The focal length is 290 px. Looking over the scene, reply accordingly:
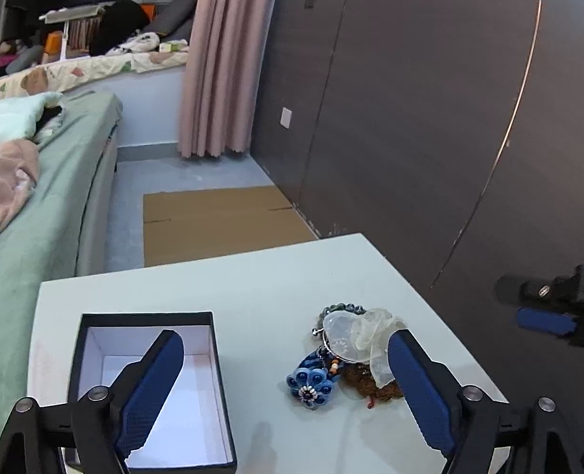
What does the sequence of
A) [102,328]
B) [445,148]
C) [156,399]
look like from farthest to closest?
[445,148], [102,328], [156,399]

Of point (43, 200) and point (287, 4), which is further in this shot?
point (287, 4)

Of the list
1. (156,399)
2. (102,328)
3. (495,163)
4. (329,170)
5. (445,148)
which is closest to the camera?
(156,399)

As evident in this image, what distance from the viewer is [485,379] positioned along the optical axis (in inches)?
9.62

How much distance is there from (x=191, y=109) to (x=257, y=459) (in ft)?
5.014

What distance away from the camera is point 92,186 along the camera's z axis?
2.426ft

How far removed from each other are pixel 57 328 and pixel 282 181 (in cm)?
130.4

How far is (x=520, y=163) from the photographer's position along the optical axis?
45.8cm

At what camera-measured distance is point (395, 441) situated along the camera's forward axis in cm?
19.0

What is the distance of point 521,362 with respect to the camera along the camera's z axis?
1.494ft

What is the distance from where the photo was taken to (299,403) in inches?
8.40

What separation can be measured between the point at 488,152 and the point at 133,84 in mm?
1610

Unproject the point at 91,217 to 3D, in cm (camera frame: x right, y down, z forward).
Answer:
(-52.0, -5.9, 63.1)

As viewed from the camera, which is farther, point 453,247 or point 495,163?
point 453,247

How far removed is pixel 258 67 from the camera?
1424 mm

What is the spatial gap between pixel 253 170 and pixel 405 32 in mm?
1150

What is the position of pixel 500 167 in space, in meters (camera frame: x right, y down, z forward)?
(0.452, -0.156, 0.504)

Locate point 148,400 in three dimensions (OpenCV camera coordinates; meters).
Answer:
(-0.044, 0.050, 0.072)

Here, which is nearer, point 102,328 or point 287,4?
point 102,328

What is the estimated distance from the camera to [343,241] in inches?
16.08

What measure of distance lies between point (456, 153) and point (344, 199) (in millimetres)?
469

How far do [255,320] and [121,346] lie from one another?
0.430 ft

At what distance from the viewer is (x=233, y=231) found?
1.132 metres
